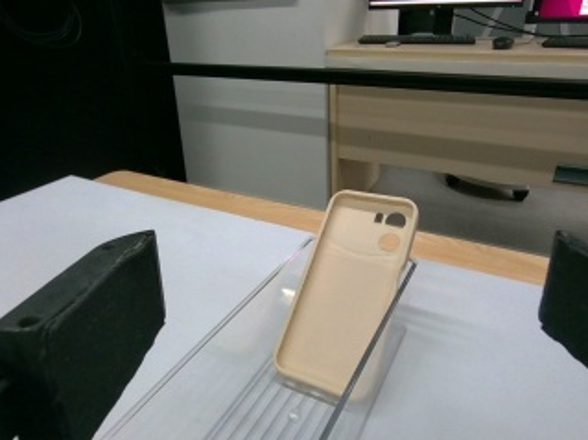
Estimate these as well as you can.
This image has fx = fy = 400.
The physical width of the beige phone case seen at (360, 254) comes out to 76 mm.
The beige phone case seen at (360, 254) has a depth from the camera of 342 mm.
Measured end to end, the beige phone case seen at (360, 254) is approximately 167 mm.
